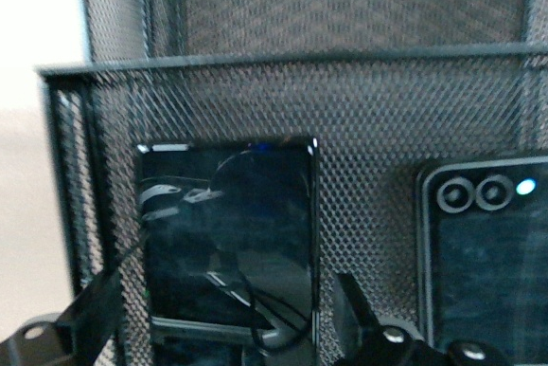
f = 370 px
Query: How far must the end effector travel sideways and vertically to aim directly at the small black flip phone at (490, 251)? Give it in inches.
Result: 3.9 inches to the right; 1.0 inches up
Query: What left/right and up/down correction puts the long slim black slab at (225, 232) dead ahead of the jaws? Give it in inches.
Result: 0.0 inches to the left; 1.0 inches up
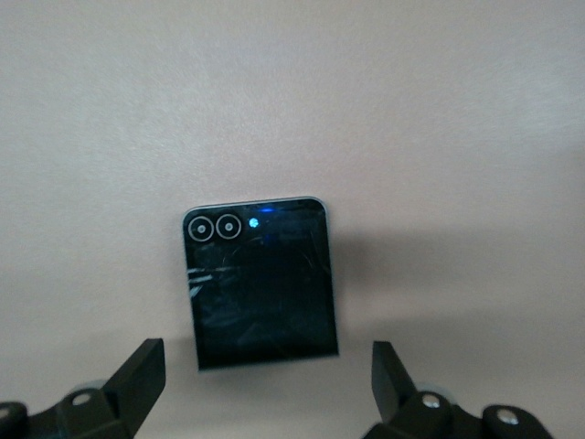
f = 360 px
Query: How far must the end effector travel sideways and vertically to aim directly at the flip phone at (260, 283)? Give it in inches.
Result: 0.3 inches to the left; 1.0 inches up
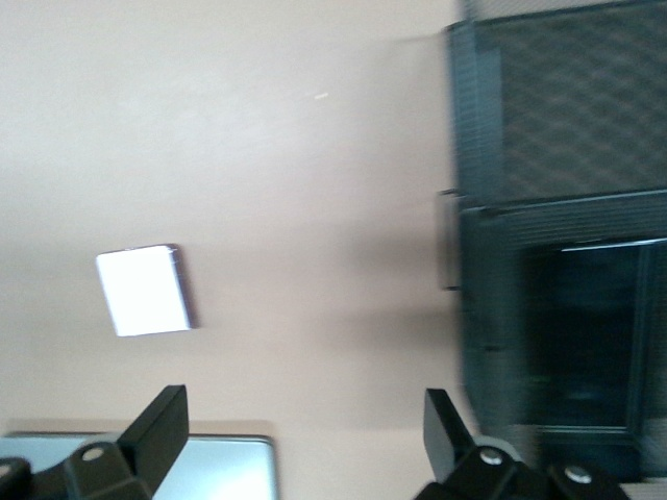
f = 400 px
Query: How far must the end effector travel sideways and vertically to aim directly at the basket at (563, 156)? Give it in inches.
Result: 8.1 inches to the right; 4.7 inches up
